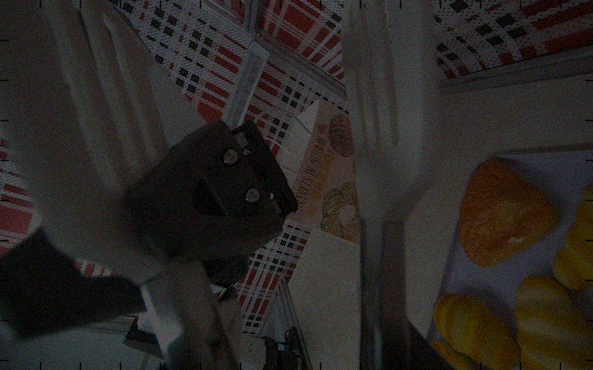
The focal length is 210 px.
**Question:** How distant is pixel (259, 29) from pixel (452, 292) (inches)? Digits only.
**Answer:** 29.8

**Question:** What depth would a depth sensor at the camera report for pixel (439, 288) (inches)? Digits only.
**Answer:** 12.9

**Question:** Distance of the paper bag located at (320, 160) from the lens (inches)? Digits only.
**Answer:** 13.9

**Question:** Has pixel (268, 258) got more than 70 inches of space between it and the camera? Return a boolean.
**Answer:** False

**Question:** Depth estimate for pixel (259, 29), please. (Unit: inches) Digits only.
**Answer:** 24.7

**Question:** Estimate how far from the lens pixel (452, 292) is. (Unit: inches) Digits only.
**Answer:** 12.5

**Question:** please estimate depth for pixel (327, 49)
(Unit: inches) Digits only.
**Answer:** 23.1

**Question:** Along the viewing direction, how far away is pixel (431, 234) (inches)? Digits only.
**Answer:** 15.0

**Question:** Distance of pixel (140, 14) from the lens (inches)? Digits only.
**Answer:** 22.6

